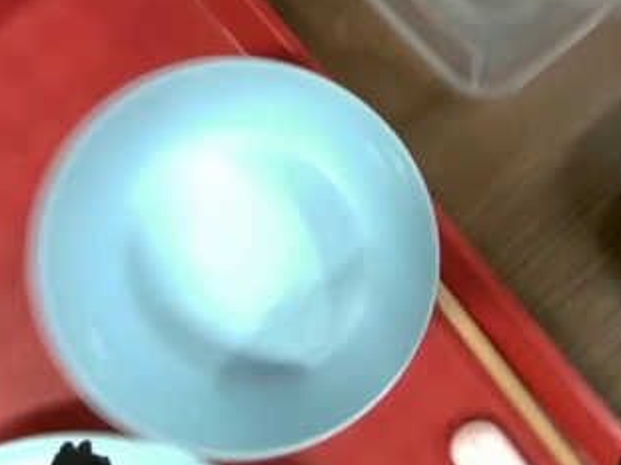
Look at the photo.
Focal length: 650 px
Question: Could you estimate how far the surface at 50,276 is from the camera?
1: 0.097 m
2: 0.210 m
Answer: 2

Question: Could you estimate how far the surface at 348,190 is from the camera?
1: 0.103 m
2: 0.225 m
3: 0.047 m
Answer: 2

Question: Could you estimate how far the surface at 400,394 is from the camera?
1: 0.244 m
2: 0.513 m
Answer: 1

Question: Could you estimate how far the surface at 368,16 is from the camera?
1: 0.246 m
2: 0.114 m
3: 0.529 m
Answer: 1

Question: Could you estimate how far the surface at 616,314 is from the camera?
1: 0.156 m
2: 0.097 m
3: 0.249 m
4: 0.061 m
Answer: 3

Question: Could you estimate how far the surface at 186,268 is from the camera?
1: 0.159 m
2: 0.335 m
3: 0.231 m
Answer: 3

